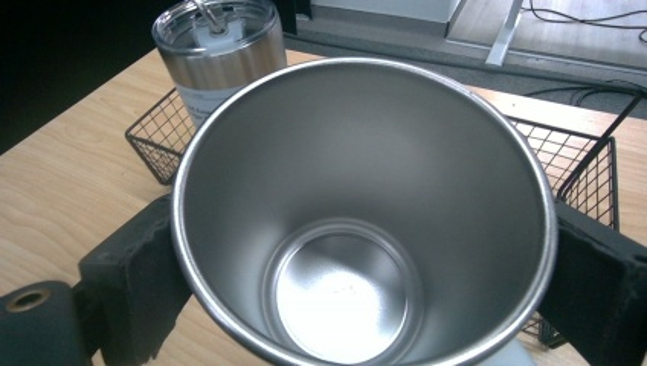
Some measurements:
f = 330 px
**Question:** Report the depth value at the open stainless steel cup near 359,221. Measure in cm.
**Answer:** Approximately 11.9 centimetres.

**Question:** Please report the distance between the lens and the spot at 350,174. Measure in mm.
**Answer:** I'd estimate 108 millimetres.

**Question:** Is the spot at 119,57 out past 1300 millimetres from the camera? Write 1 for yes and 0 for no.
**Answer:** 0

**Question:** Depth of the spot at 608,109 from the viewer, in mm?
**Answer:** Depth: 1285 millimetres.

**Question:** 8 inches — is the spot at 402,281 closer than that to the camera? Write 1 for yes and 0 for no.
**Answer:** 1

